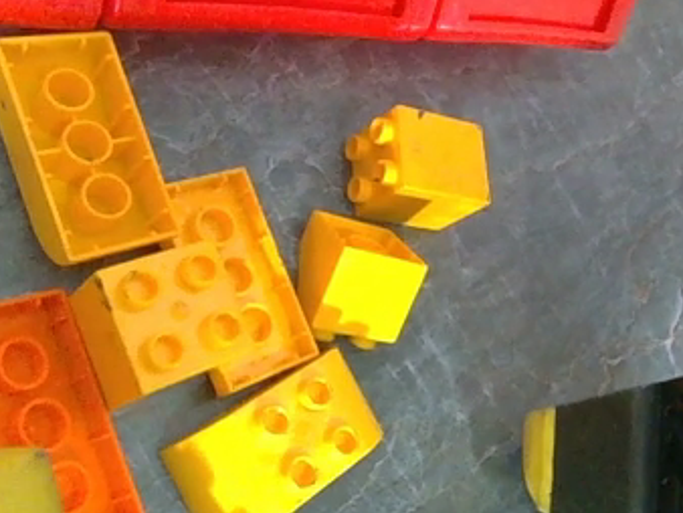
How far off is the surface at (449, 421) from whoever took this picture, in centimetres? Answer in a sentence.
Relative to the camera, the surface at (449, 421) sits at a depth of 28 cm.
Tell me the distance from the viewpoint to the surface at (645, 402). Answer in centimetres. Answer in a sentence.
The surface at (645, 402) appears at a camera distance of 22 cm.
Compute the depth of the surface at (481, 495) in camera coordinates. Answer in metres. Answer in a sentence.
The depth of the surface at (481, 495) is 0.28 m.
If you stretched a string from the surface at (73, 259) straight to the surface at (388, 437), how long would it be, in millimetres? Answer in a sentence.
The actual distance between the surface at (73, 259) and the surface at (388, 437) is close to 119 mm.
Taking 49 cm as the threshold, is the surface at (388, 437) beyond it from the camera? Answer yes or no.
No.
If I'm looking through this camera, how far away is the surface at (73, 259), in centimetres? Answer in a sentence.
Along the camera's viewing axis, the surface at (73, 259) is 21 cm out.
